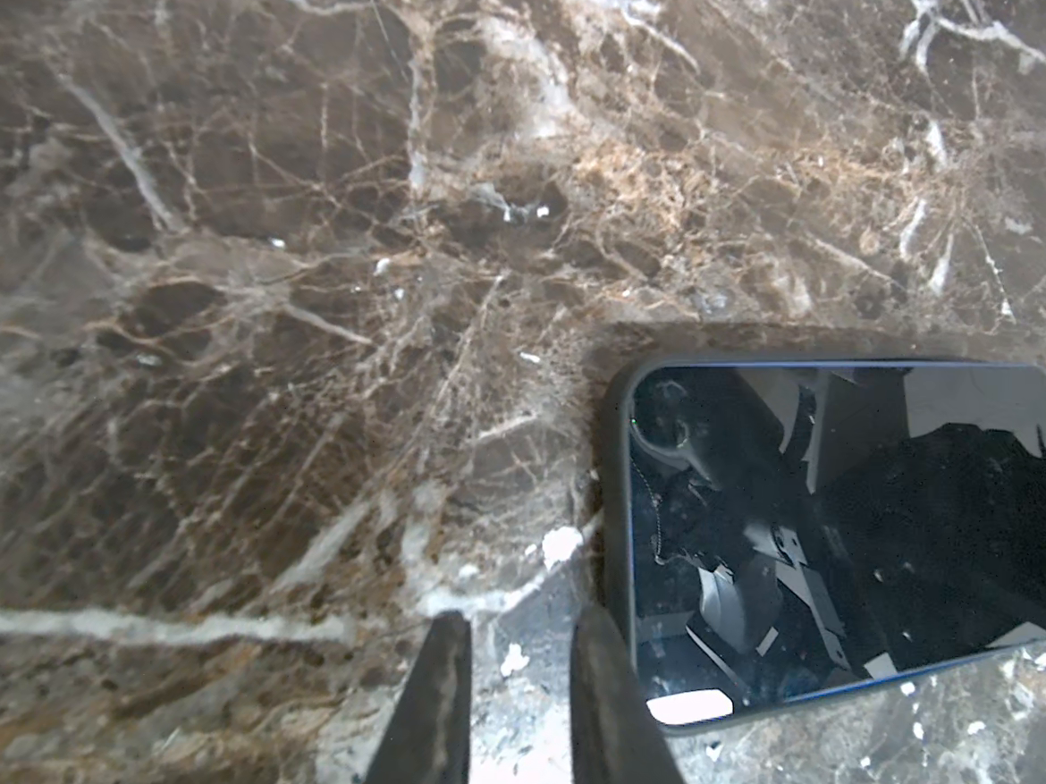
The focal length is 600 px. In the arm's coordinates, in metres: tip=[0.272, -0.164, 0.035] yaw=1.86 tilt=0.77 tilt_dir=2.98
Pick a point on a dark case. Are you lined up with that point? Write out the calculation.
Dark case: at (616, 477)
Spot straight below the gripper: (456, 608)
Gap right in the image ≈ 0.033 m
Gap up in the image ≈ 0.024 m
Image right, in the arm's axes = (cos(yaw), sin(yaw)) = (cos(1.86), sin(1.86)) = (-0.285, 0.958)
Image up, in the arm's axes = (-sin(yaw), cos(yaw)) = (-0.958, -0.285)
Move = gap right × image right + gap up × image up = 0.033 × (-0.285, 0.958) + 0.024 × (-0.958, -0.285) = (-0.032, 0.025) m
Goal = tip + move = (0.272, -0.164) + (-0.032, 0.025) = (0.240, -0.139) m
Distance to move = √((-0.032)² + 0.025²) = 0.041 m
Lined up (within 0.02 m)? 0.041 ≥ 0.02, so no
